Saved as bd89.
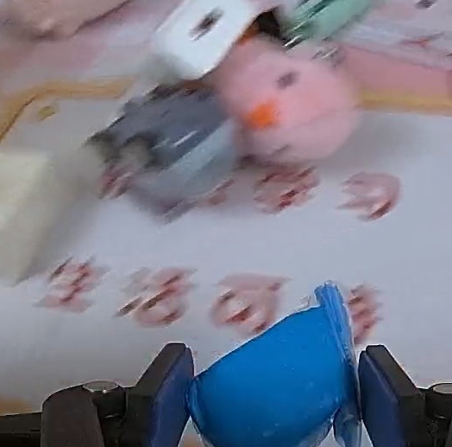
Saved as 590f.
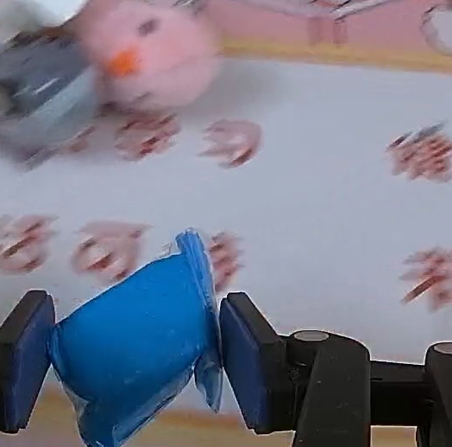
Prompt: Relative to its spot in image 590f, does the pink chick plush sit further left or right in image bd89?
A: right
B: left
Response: A: right

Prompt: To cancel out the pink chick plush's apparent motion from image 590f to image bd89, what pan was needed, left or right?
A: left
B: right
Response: B: right

